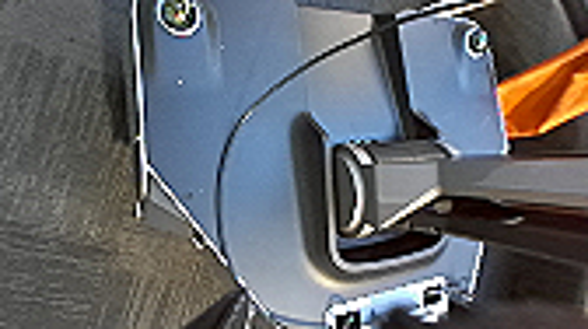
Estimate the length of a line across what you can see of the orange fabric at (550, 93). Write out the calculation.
Actual size: about 15.0 cm
Edge pixels: (538, 69), (565, 121)
Apparent size = sqrt((565 - 538)^2 + (121 - 69)^2) = 59 px
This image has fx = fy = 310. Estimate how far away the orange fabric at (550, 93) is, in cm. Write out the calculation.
Distance = focal length * actual size / apparent size = 310 * 15.0 / 59 = 78.8 cm
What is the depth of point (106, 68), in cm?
62.0
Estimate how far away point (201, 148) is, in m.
0.42
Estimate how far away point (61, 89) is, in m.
0.59
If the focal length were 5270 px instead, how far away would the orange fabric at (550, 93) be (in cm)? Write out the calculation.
Distance = focal length * actual size / apparent size = 5270 * 15.0 / 59 = 1339.8 cm
